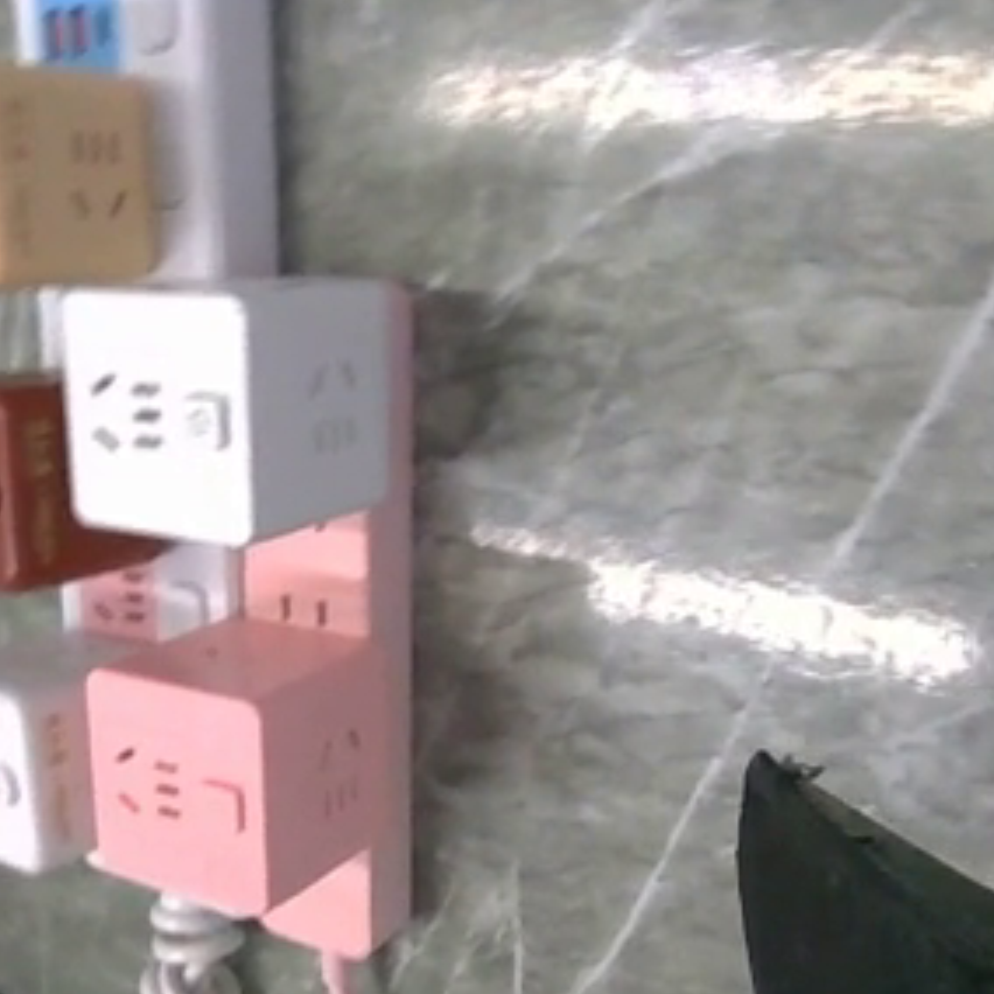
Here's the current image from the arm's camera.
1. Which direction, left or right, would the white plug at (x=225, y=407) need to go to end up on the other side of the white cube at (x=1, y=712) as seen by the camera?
left
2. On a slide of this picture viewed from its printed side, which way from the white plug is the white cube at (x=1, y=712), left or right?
left
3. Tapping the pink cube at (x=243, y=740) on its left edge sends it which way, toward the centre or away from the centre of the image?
toward the centre
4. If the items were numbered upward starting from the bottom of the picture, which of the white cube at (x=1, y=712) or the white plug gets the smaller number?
the white cube
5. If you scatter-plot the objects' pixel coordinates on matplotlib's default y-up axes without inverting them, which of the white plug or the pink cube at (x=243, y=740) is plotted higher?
the pink cube
